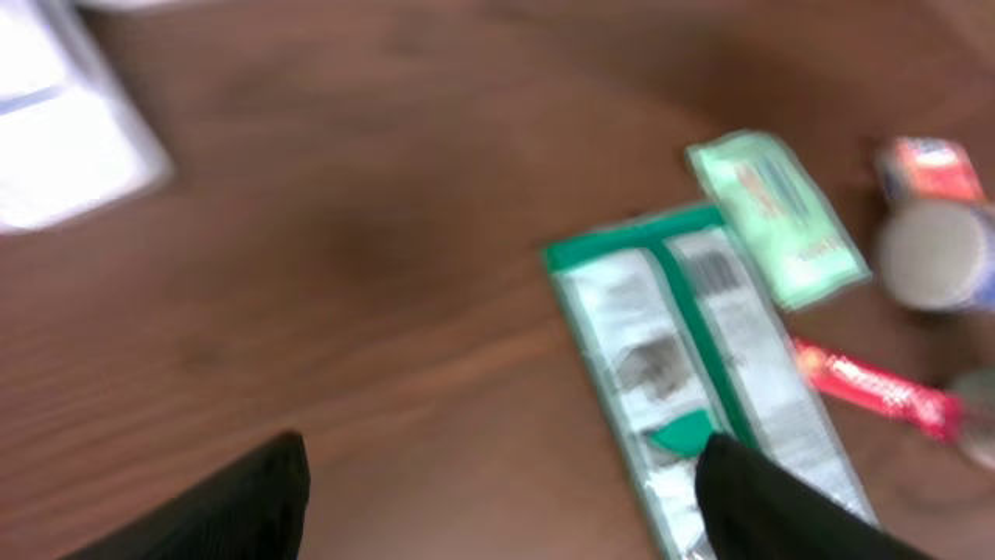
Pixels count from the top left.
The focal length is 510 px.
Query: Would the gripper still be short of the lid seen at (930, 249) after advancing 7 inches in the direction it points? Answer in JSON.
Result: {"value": true}
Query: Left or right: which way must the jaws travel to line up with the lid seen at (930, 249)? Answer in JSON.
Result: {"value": "right"}
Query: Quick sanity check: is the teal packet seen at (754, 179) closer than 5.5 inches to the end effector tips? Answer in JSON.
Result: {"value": false}
